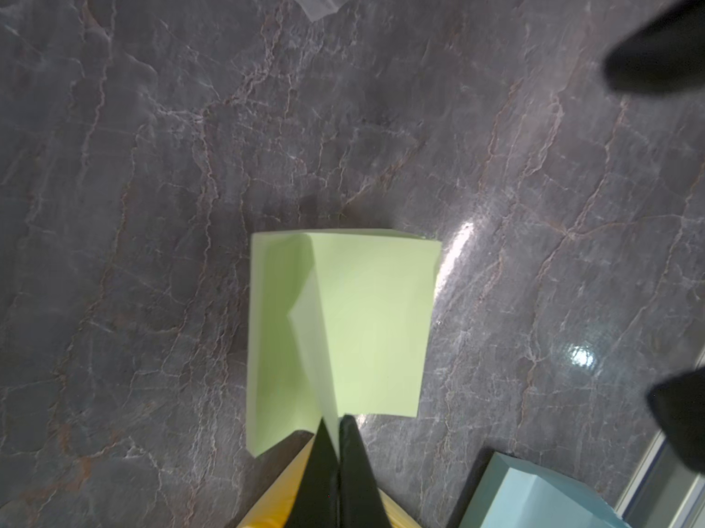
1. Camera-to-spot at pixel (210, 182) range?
129 millimeters
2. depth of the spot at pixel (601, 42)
167 millimeters
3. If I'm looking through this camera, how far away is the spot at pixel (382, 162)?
146 millimeters
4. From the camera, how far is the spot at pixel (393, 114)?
145 millimeters
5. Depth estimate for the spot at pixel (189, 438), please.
140 millimeters
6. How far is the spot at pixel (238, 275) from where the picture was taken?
137 millimeters
